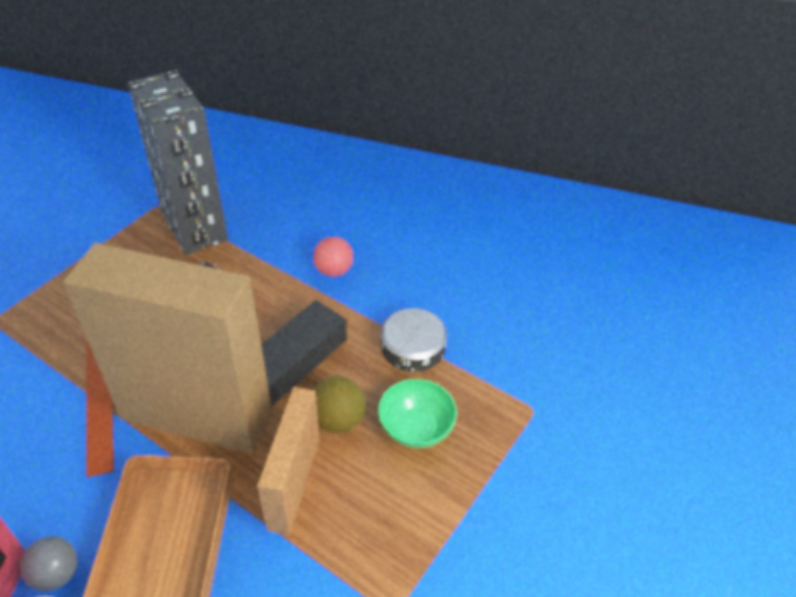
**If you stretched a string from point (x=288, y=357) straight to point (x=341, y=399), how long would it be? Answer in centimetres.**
10.5

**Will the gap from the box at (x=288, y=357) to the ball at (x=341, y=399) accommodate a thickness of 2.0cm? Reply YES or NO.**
YES

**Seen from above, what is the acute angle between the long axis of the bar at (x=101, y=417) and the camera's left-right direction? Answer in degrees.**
74

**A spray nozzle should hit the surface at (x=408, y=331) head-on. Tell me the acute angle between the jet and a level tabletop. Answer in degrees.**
90

